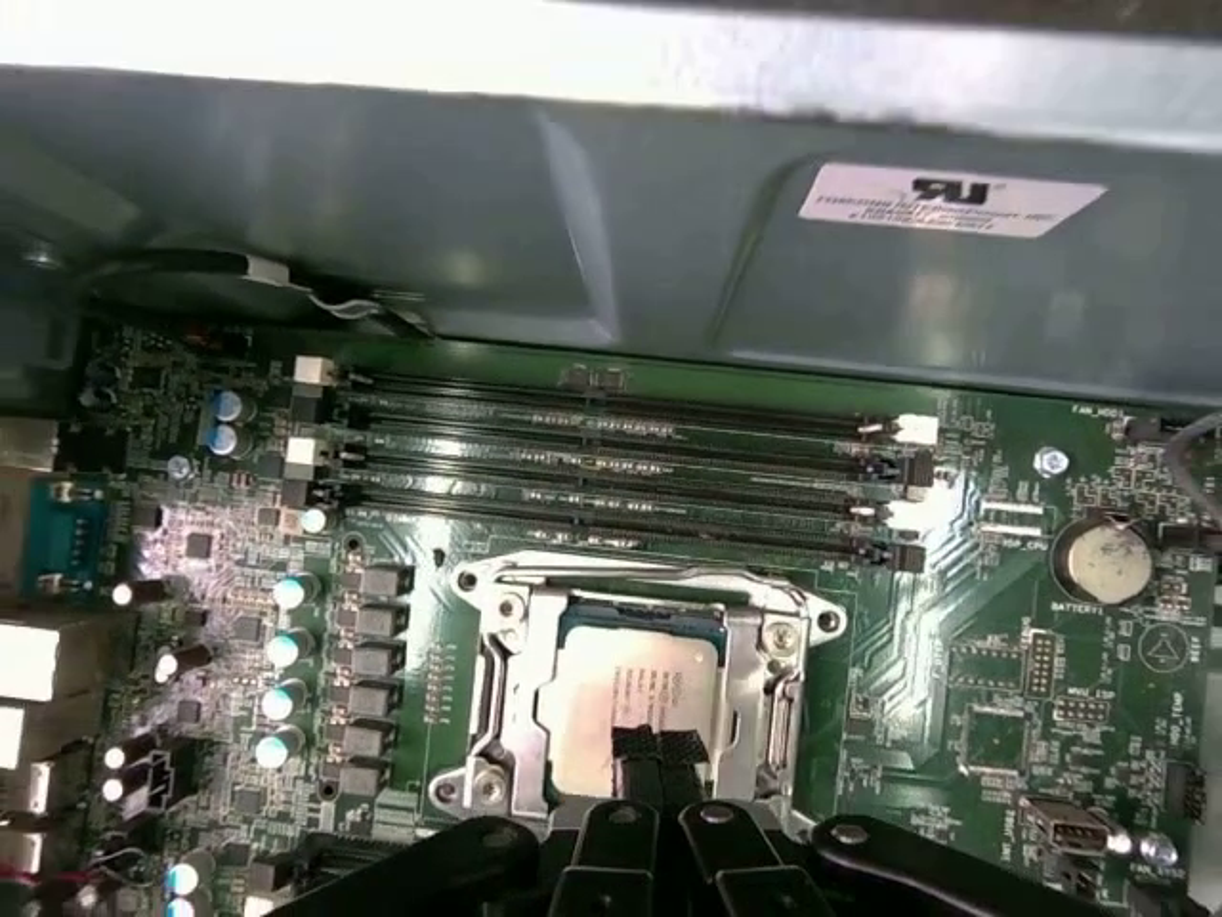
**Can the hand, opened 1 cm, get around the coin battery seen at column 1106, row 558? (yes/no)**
no

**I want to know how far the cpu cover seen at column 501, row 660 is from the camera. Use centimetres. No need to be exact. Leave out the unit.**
19

